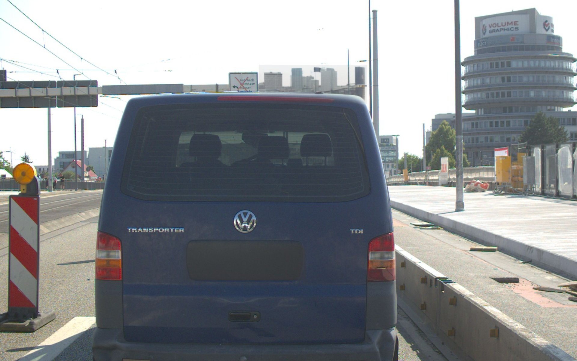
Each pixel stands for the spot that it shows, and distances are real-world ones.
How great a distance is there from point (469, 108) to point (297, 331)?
909 inches

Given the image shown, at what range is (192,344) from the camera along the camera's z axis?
5.81 metres

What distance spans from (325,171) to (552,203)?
2610 centimetres

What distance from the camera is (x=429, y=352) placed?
27.6ft

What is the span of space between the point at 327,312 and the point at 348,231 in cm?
47

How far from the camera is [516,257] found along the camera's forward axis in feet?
57.7

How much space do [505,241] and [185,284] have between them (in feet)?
47.8

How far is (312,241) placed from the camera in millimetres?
5783

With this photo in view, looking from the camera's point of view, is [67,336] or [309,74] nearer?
[67,336]

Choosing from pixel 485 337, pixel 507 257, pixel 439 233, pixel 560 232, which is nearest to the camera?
pixel 485 337

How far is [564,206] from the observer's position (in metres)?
28.7

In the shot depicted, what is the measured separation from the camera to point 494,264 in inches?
642

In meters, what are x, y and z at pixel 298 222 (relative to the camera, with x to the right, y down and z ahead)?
(0.07, 0.26, 5.84)

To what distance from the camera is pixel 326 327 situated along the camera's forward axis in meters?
5.73

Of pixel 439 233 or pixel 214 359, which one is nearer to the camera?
pixel 214 359

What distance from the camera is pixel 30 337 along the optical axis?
9004 millimetres

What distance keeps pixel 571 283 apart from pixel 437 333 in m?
5.34

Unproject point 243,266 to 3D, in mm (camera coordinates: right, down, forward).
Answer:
(-238, 496, 5743)

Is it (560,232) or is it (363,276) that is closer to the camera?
(363,276)

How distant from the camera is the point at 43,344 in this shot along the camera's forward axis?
9.12m

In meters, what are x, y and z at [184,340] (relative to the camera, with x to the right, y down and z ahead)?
(-0.58, 0.91, 5.79)

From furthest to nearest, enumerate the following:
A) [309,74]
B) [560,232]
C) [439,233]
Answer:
[309,74]
[439,233]
[560,232]

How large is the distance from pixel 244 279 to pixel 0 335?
13.1 feet
